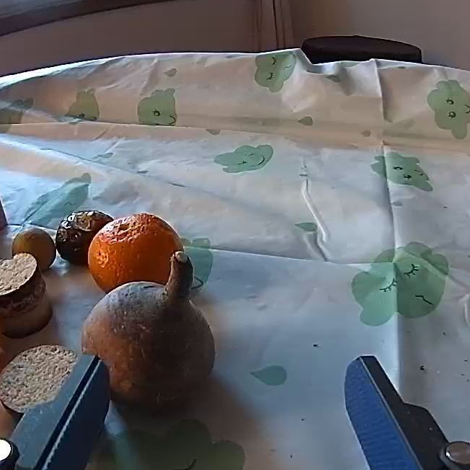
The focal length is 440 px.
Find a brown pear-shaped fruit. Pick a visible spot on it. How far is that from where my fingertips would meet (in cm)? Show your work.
Where the fingertips would meet: pixel (228, 368), depth ≈ 12.9 cm
Brown pear-shaped fruit: pixel (153, 340), depth ≈ 14.0 cm
Forward = object depth - fingertip depth = 14.0 - 12.9 = 1.1 cm
Right of the fingertips ≈ -2.4 cm
Down from the fingertips ≈ -0.6 cm
Straight-line distance = √(forward² + right² + down²) = √(1.1² + (-2.4)² + (-0.6)²) = 2.7 cm
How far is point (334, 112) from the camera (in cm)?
37.8
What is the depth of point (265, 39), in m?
2.226
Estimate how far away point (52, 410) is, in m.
0.089
